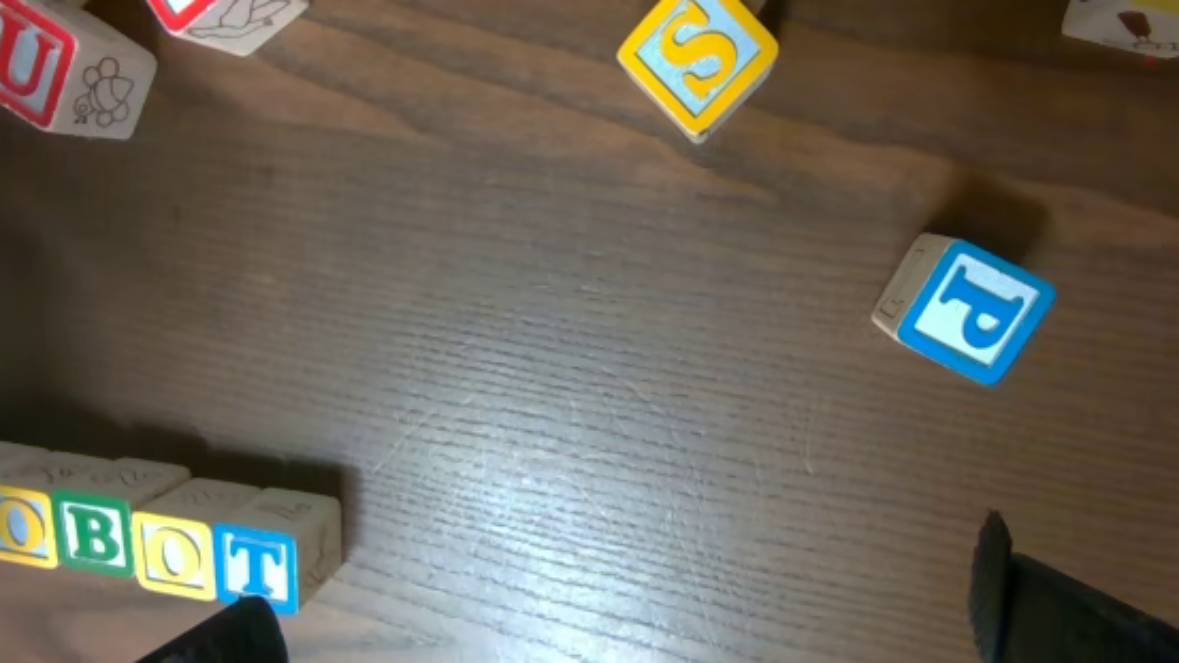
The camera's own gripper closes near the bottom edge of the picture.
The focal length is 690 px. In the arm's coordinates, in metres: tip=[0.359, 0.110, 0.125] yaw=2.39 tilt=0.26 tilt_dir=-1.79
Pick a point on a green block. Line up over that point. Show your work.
Green block: at (92, 514)
Spot straight below the gripper: (667, 405)
Offset right in the picture ≈ -0.192 m
Offset up in the picture ≈ -0.039 m
Picture right, in the arm's axes = (cos(yaw), sin(yaw)) = (cos(2.39), sin(2.39)) = (-0.731, 0.683)
Picture up, in the arm's axes = (-sin(yaw), cos(yaw)) = (-0.683, -0.731)
Move = offset right × picture right + offset up × picture up = -0.192 × (-0.731, 0.683) + (-0.039) × (-0.683, -0.731) = (0.167, -0.103) m
Goal = tip + move = (0.359, 0.110) + (0.167, -0.103) = (0.526, 0.007) m
Length of the move = √(0.167² + (-0.103)²) = 0.196 m
Lined up already (within 0.02 m)? 0.196 ≥ 0.02, so no
